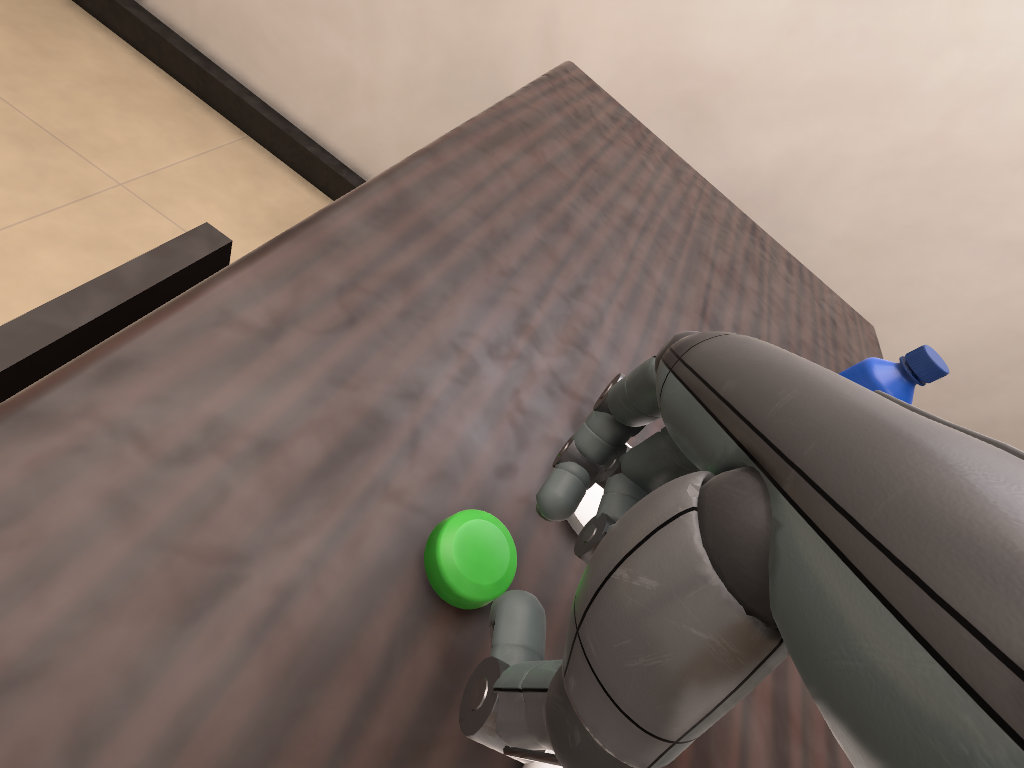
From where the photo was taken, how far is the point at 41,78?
3.761 feet

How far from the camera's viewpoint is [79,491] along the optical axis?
0.170m

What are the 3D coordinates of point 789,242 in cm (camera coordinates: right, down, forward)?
(62.5, -31.9, 111.0)

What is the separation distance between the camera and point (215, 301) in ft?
0.758

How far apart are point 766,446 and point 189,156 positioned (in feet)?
5.119

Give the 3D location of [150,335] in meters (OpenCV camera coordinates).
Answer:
(-0.153, -0.021, 0.208)

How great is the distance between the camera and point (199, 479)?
190 mm

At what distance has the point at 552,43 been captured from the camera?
103.0 centimetres

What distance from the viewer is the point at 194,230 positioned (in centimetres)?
45.2

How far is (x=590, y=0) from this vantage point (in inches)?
37.89

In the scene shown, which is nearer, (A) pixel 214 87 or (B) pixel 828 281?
(B) pixel 828 281

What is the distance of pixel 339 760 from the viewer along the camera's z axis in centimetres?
16.8

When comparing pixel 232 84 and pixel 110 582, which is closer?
pixel 110 582

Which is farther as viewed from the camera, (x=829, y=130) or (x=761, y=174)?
(x=761, y=174)

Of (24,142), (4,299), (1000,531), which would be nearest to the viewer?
(1000,531)

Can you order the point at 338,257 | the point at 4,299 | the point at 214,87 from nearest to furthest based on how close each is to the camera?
the point at 338,257, the point at 4,299, the point at 214,87

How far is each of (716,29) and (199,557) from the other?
1.153 meters

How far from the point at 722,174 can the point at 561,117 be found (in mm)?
670

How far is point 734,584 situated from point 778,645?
0.48 inches

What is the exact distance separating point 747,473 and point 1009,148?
1.246 meters

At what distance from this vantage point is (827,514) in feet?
0.217

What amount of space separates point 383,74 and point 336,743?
53.98 inches

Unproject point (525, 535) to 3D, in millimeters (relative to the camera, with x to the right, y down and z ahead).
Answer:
(7, 77, 251)
